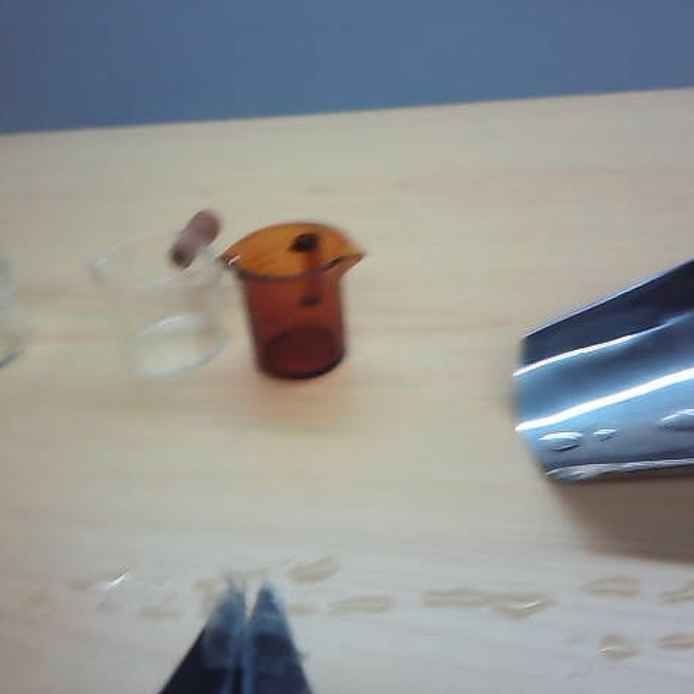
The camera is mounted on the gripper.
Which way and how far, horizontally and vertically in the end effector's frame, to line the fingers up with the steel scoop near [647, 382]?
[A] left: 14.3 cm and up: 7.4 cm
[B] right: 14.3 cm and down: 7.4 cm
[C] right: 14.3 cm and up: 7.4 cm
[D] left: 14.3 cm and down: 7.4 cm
[B] right: 14.3 cm and down: 7.4 cm
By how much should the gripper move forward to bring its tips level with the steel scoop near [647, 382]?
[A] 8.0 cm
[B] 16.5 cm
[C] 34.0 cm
[B] 16.5 cm
